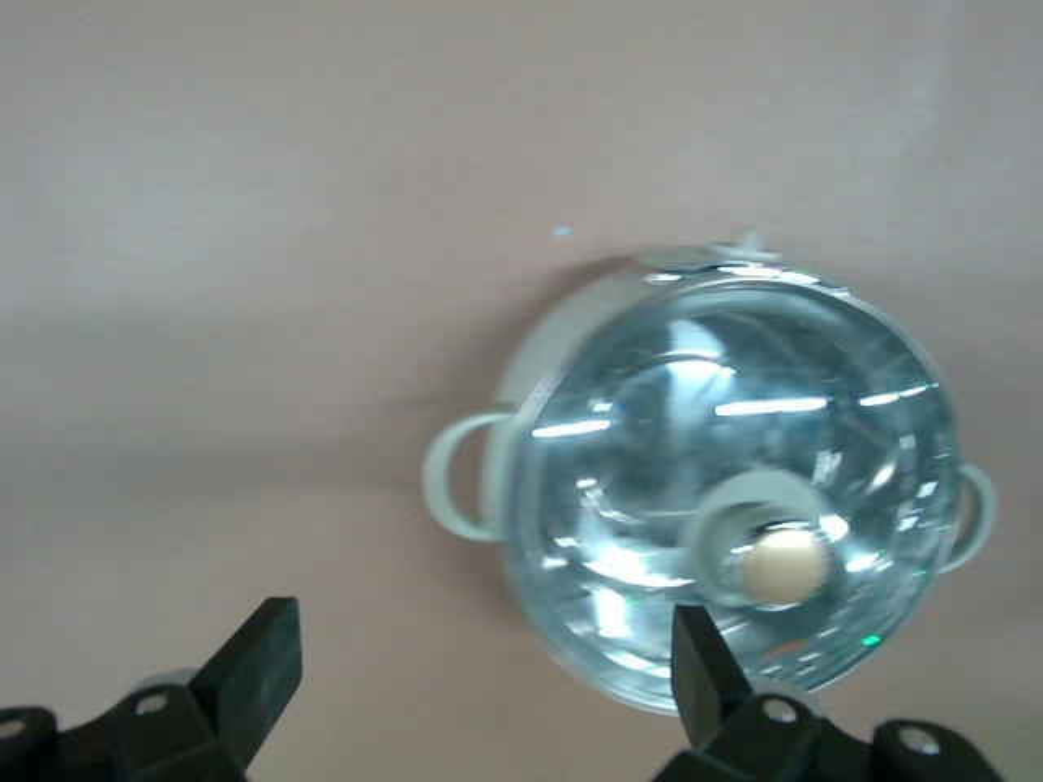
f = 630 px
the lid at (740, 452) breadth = 0.244m.
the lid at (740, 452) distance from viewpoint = 0.414m.
